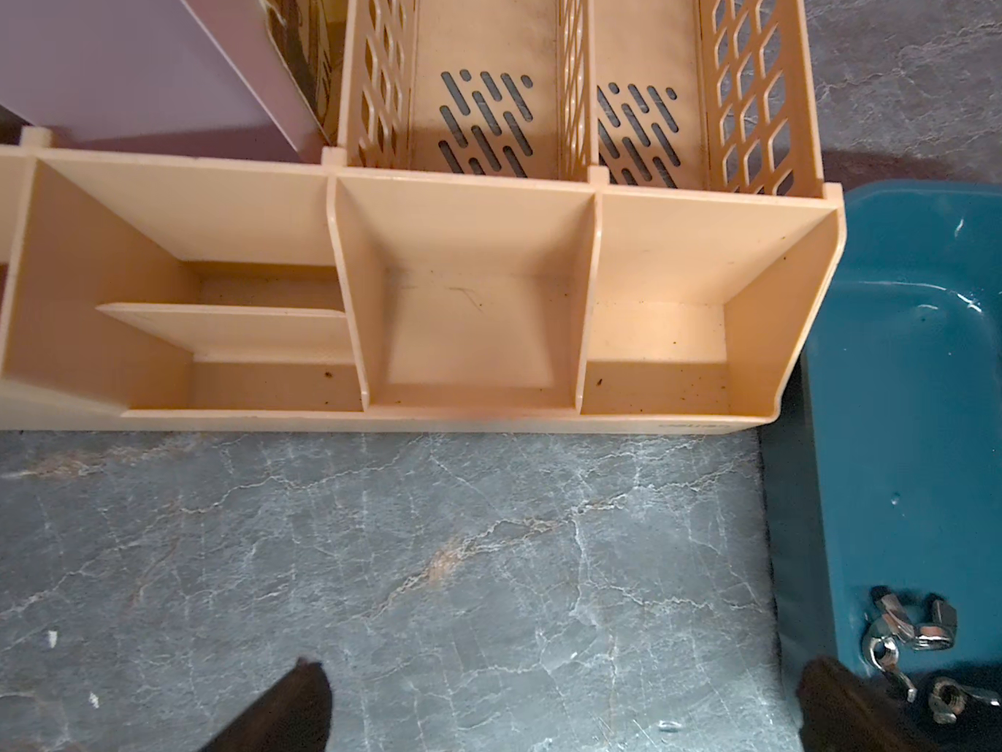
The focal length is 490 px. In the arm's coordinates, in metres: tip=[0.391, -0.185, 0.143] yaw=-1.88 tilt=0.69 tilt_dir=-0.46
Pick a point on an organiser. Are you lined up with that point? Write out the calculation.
Organiser: at (475, 313)
Going straight down, the gripper lands at: (527, 587)
Gap right in the image ~ -0.026 m
Gap up in the image ~ 0.107 m
Image right, in the arm's axes = (cos(yaw), sin(yaw)) = (cos(-1.88), sin(-1.88)) = (-0.304, -0.953)
Image up, in the arm's axes = (-sin(yaw), cos(yaw)) = (0.953, -0.304)
Move = gap right * image right + gap up * image up = -0.026 * (-0.304, -0.953) + 0.107 * (0.953, -0.304) = (0.110, -0.008) m
Target = tip + move = (0.391, -0.185) + (0.110, -0.008) = (0.501, -0.193) m
Distance to move = sqrt(0.110**2 + (-0.008)**2) = 0.110 m
Lined up (within 0.02 m)? 0.110 >= 0.02, so no
